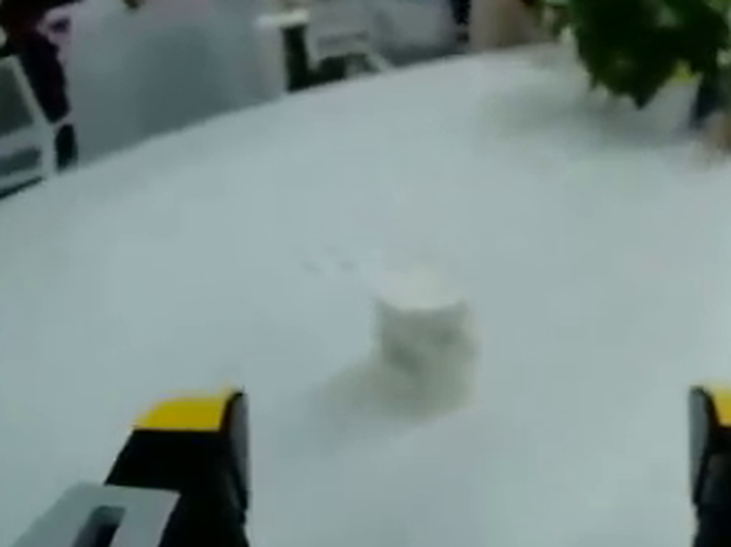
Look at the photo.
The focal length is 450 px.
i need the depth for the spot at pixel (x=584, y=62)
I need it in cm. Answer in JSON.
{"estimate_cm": 59.7}
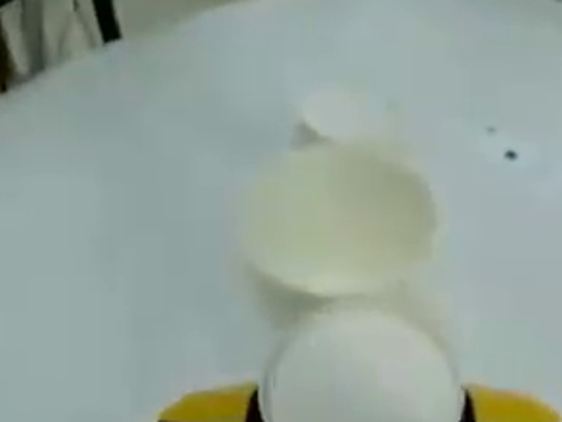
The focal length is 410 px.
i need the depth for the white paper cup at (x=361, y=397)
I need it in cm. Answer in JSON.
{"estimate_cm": 9.0}
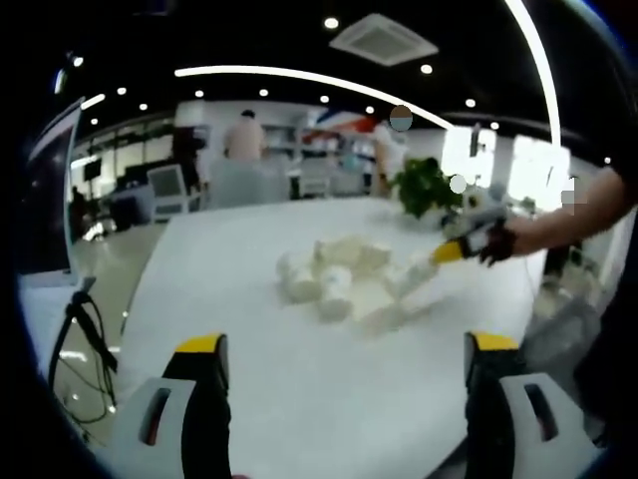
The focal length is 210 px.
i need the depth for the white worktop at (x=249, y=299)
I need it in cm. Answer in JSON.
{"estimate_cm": 38.5}
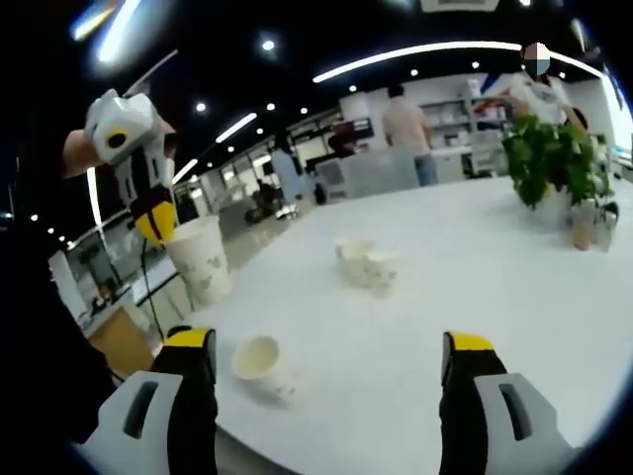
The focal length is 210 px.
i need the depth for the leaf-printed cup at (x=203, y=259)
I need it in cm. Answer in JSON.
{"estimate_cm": 17.6}
